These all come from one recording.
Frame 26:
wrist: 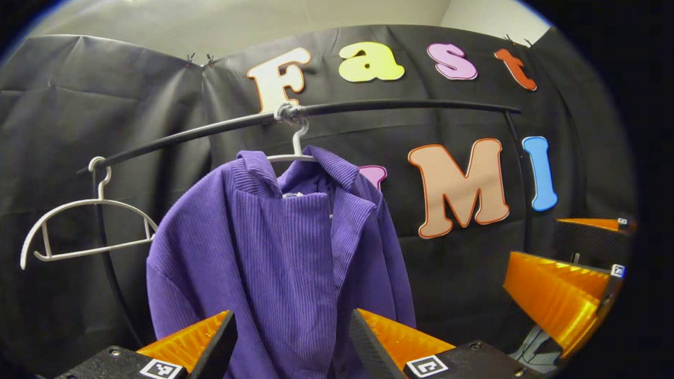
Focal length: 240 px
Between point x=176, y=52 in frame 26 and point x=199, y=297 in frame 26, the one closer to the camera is point x=199, y=297 in frame 26.
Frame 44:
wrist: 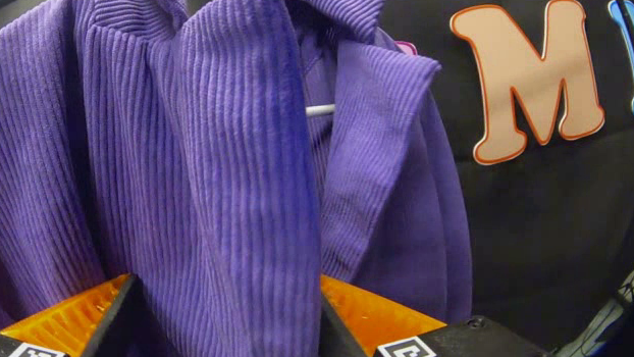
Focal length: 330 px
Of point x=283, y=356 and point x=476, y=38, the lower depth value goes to point x=283, y=356.
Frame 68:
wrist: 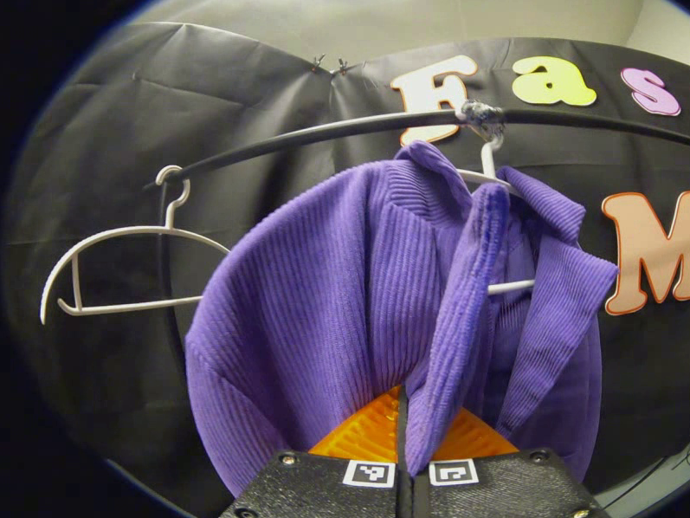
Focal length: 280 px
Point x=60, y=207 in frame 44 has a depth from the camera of 9 cm.
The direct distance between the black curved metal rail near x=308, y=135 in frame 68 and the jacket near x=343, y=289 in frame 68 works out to 19 cm.
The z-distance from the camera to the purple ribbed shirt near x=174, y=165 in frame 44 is 10 cm.
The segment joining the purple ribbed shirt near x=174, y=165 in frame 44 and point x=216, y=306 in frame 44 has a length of 6 cm.
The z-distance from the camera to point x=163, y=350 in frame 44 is 12 cm.
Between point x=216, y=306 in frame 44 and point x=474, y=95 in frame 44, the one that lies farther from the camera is point x=474, y=95 in frame 44.
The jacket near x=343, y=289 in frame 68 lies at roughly 13 cm from the camera.
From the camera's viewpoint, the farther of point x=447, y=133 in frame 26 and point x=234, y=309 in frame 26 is point x=447, y=133 in frame 26.
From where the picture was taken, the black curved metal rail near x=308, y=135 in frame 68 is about 24 cm away.
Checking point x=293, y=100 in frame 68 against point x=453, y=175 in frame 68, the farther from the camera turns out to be point x=293, y=100 in frame 68.
